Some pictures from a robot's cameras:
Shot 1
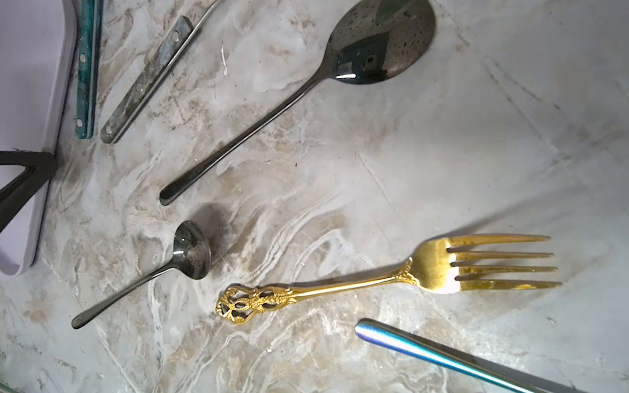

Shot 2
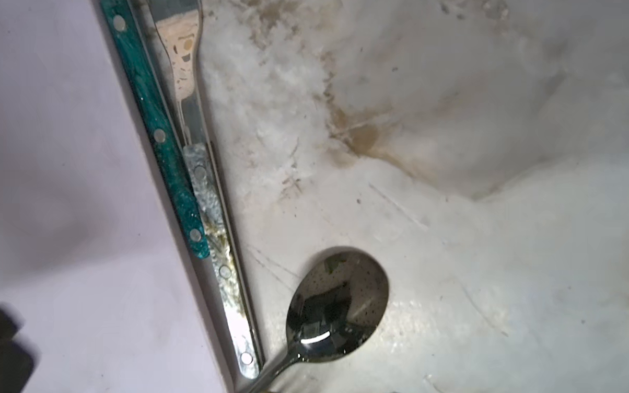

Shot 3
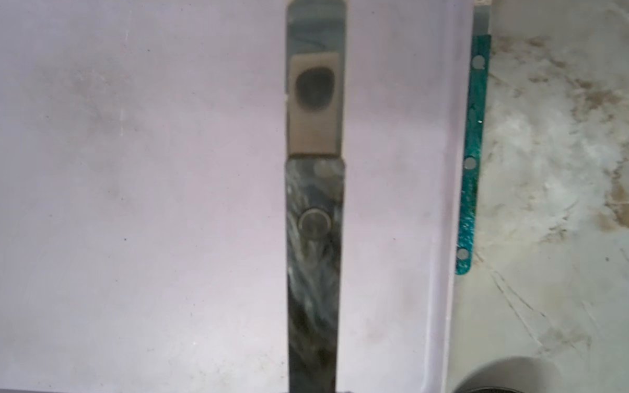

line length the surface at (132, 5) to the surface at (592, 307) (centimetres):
30
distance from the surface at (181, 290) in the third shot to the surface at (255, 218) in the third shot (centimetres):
6
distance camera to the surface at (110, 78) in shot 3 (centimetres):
20
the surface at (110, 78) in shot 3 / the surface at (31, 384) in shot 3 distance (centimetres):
20
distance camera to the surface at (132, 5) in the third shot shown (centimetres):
19
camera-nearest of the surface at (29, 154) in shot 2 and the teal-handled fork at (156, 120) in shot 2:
teal-handled fork at (156, 120) in shot 2
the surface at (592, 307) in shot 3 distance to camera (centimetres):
20
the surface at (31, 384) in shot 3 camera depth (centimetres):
23
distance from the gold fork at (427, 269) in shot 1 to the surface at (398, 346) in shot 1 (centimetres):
4
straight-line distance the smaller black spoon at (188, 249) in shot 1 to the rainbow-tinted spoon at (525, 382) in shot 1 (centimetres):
20
